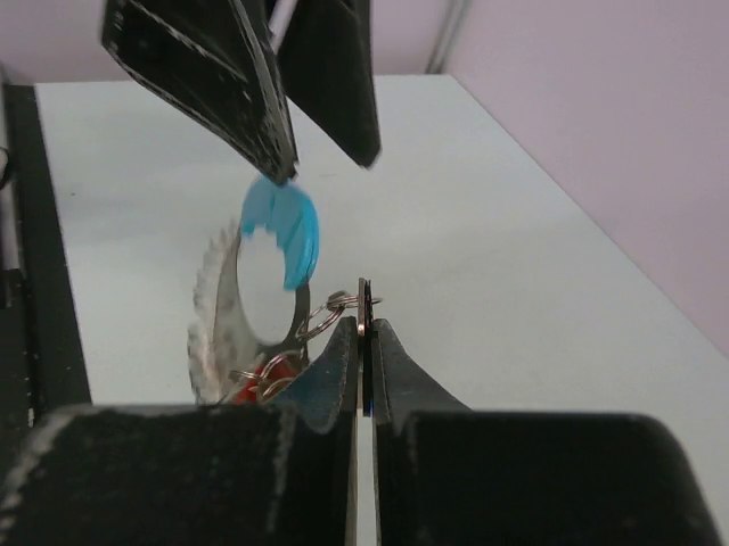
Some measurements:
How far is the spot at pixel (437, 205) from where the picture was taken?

~62.5 centimeters.

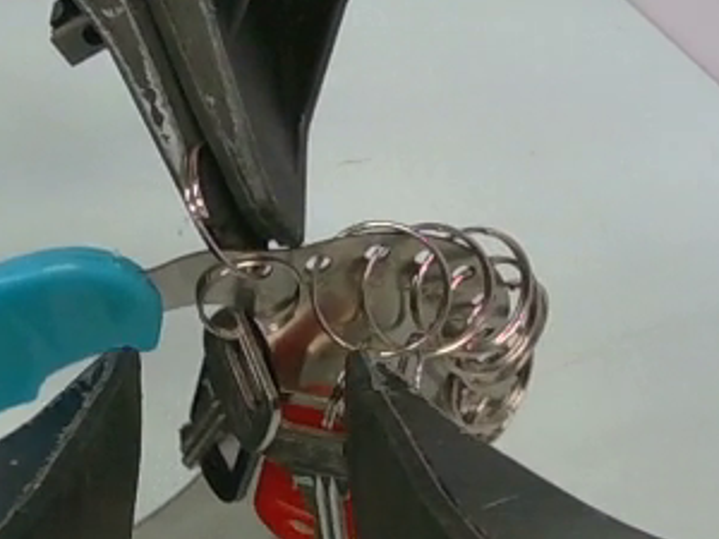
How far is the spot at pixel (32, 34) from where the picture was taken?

~69.1 centimeters.

